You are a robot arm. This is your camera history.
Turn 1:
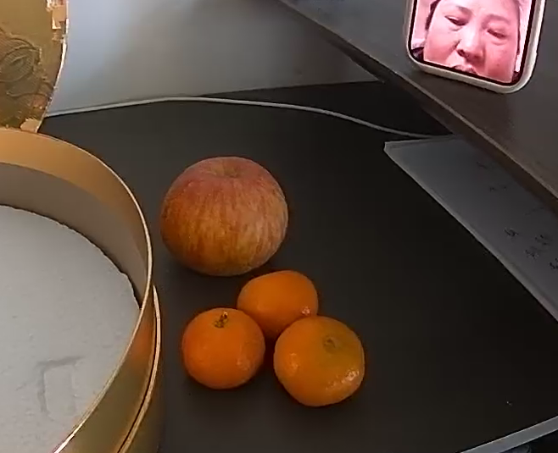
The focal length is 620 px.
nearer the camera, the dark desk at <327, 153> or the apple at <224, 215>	apple
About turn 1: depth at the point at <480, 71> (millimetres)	368
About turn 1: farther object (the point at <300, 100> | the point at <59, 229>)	point at <300, 100>
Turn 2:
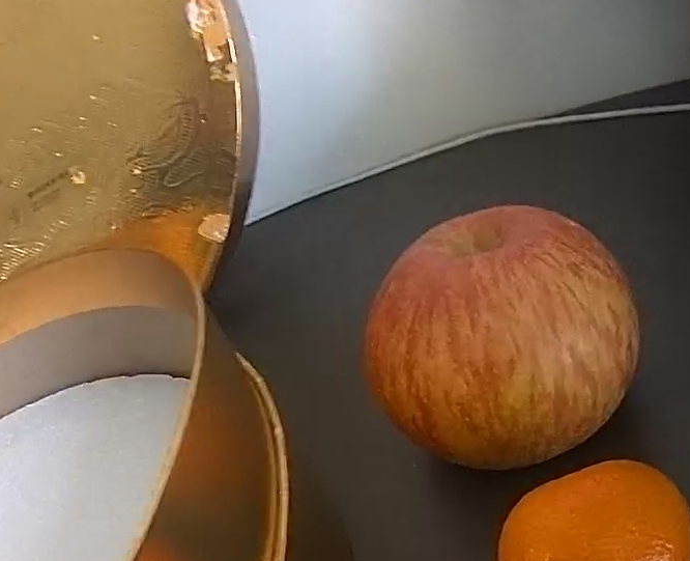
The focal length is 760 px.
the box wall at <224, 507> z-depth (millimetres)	153
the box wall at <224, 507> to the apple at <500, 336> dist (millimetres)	83
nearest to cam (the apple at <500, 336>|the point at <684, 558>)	point at <684, 558>
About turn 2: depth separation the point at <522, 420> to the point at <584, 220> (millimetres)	143
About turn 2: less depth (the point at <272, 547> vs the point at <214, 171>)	point at <272, 547>
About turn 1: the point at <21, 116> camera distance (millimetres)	477
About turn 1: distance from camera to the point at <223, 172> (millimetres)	393
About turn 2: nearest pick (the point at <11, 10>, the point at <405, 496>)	point at <405, 496>
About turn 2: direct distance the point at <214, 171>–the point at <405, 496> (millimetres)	207
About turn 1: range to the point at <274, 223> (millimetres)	391
